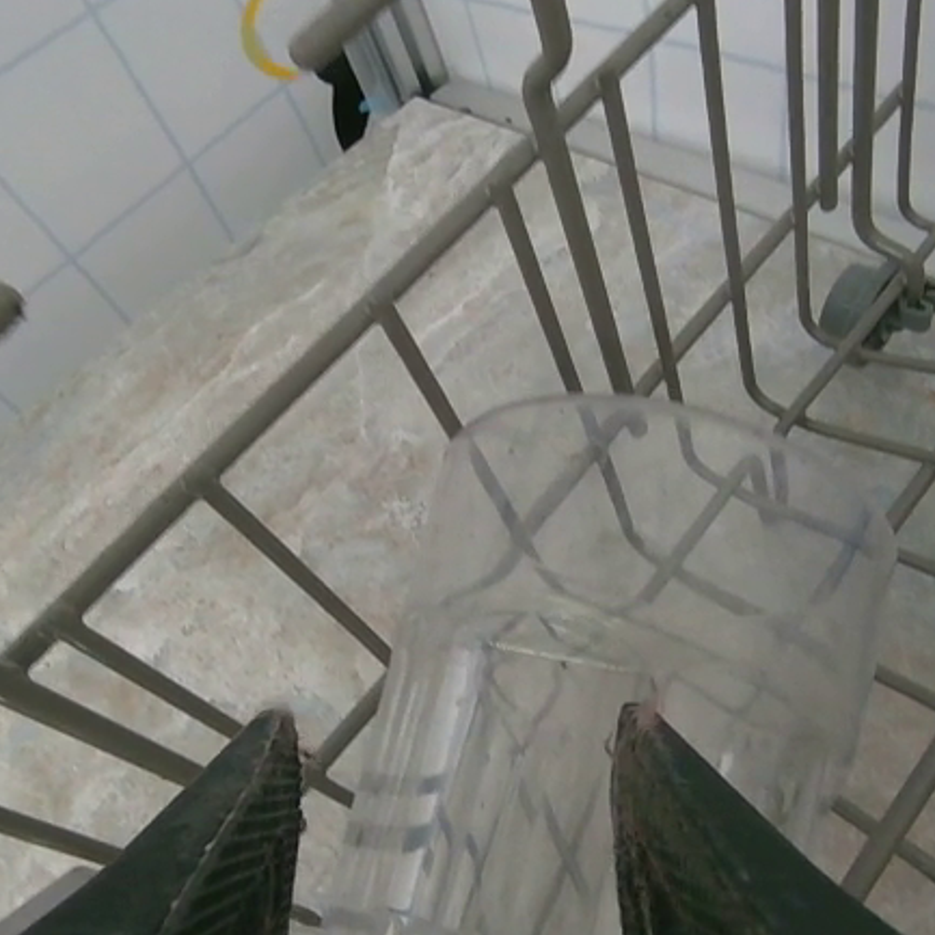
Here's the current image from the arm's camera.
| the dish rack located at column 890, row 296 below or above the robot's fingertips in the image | above |
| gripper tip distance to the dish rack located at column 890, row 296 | 226 mm |
